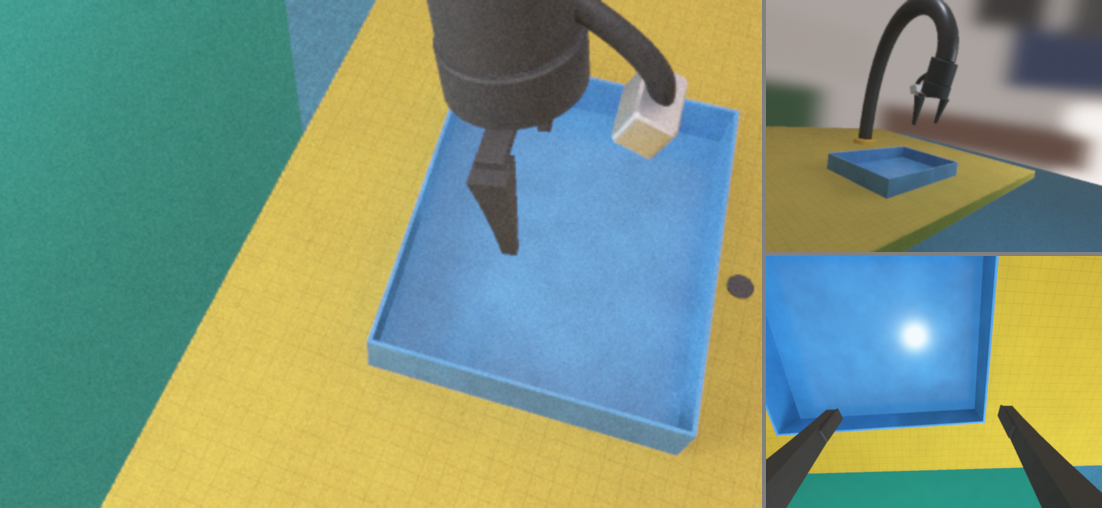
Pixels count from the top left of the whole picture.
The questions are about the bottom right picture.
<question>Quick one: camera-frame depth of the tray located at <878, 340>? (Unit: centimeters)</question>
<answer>20.8 centimeters</answer>
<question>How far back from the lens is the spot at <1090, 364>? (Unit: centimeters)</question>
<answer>24.3 centimeters</answer>
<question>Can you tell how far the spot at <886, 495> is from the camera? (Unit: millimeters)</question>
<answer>515 millimeters</answer>
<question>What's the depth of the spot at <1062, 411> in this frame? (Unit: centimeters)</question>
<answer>26.6 centimeters</answer>
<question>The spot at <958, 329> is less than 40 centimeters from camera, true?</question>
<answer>yes</answer>
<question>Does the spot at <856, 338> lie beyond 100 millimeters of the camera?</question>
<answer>yes</answer>
